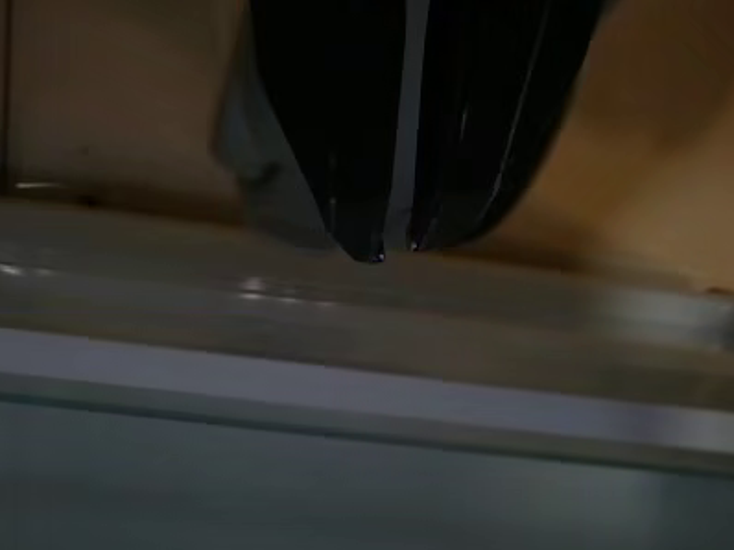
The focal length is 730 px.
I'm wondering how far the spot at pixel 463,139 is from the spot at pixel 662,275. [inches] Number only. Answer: 20.4
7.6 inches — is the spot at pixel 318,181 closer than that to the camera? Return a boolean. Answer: true
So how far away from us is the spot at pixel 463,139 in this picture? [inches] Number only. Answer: 3.1
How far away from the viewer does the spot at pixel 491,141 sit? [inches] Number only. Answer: 3.1
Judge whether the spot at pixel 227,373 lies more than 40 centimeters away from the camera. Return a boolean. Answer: false
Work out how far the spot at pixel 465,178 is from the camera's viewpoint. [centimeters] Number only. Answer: 8.3
